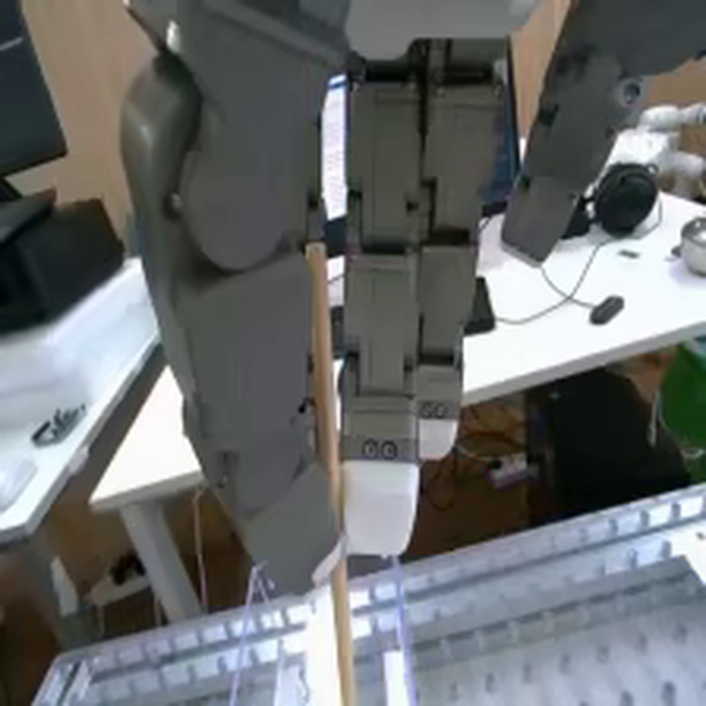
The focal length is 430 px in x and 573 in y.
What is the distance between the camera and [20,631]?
1.571m

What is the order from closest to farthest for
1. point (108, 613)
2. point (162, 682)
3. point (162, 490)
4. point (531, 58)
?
1. point (162, 682)
2. point (162, 490)
3. point (108, 613)
4. point (531, 58)

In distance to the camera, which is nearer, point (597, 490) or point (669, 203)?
point (597, 490)

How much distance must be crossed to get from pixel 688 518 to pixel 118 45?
2666 mm

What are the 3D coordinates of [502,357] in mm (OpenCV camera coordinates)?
(227, 8, 676)

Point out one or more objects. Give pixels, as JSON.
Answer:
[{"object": "clear container", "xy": [405, 631]}]

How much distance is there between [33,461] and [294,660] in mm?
683

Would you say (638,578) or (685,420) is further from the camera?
(685,420)

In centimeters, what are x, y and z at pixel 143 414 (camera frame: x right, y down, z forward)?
(-41.0, 9.1, 82.3)

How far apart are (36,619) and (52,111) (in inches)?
57.76

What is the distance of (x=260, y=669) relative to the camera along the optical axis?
0.343 m

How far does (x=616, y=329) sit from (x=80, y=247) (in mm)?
1083

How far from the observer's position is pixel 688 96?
95.06 inches

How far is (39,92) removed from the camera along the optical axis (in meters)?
0.831

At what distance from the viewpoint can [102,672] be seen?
0.369m

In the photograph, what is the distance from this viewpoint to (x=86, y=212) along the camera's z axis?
1.005 m

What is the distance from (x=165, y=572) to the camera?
71.7cm

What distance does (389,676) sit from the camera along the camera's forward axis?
0.302m
